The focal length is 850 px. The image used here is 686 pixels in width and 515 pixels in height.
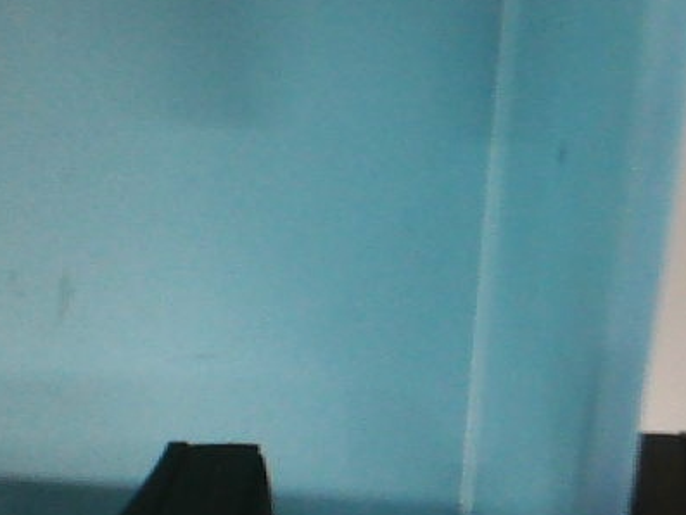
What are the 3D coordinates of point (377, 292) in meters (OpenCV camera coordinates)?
(0.007, 0.007, 0.179)

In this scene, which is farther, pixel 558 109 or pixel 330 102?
pixel 330 102

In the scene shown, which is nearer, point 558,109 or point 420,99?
point 558,109

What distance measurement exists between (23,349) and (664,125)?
14.0 cm

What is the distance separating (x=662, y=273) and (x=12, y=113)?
135mm

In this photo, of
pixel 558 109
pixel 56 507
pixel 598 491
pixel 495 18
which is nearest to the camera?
pixel 598 491

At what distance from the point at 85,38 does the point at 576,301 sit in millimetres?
104

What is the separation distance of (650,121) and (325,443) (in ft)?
0.320

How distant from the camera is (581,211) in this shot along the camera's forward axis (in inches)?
5.50

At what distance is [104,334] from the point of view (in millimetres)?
184

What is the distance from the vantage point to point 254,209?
0.180 meters

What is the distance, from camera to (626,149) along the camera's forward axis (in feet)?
0.516

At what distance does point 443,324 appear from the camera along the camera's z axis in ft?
0.587

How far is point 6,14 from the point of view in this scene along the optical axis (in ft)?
0.540

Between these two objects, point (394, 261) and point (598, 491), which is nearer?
point (598, 491)

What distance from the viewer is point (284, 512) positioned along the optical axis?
194 mm

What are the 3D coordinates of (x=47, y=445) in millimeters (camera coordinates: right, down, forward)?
(-63, 41, 193)

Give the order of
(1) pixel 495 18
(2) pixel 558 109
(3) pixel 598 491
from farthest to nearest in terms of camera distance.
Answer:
(1) pixel 495 18, (2) pixel 558 109, (3) pixel 598 491

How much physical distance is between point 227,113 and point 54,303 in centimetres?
5.3

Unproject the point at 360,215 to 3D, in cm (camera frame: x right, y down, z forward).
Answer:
(0.3, -0.9, 17.7)

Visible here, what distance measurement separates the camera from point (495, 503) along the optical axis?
179mm

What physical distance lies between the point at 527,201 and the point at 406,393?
0.051 m

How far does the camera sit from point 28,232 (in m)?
0.178
